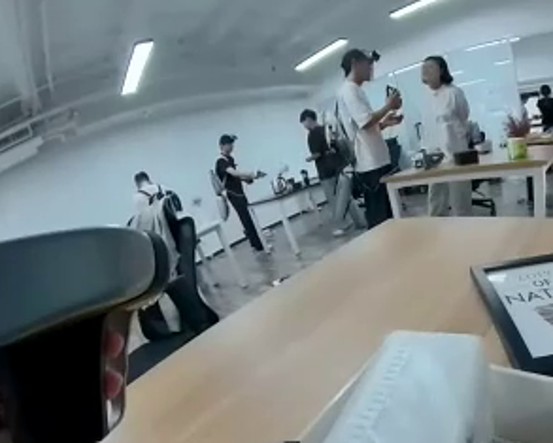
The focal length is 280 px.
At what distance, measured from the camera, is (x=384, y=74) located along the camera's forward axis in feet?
15.600

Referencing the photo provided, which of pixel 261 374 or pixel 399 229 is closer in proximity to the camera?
pixel 261 374

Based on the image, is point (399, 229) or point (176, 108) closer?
point (399, 229)

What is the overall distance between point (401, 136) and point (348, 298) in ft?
16.081

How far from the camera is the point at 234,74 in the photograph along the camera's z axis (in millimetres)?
5672

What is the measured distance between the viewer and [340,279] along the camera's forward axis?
0.461m

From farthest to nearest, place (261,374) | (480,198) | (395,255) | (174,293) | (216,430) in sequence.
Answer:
1. (480,198)
2. (174,293)
3. (395,255)
4. (261,374)
5. (216,430)

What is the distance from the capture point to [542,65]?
3205 millimetres

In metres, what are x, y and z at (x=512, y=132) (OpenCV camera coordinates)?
(1.326, -0.645, 1.377)

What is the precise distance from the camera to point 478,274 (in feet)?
0.936

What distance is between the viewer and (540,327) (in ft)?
0.534

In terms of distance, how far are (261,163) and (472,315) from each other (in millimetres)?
5703

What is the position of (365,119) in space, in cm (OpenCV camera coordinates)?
(57.7, -74.1, 200.9)

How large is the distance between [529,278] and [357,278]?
0.849 ft

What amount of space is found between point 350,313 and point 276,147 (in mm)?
5774

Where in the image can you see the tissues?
(389,430)

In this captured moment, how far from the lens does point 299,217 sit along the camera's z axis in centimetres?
578.7

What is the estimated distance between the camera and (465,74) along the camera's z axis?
390.1cm
